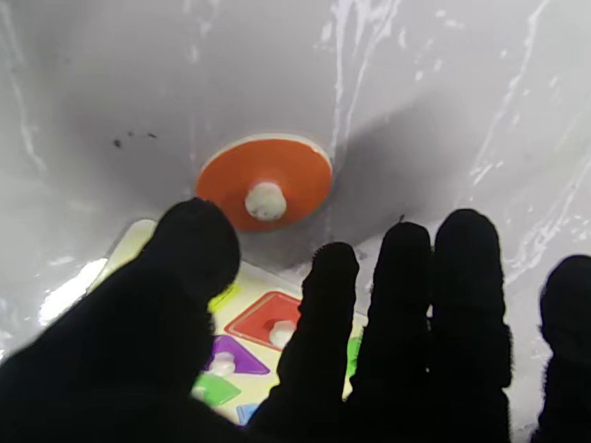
- width (the white knob at (265, 200)): 14 mm
- lens-to-purple triangle at (249, 365) distance: 234 mm
- straight-line distance the purple triangle at (249, 365) to the white knob at (265, 200): 139 mm
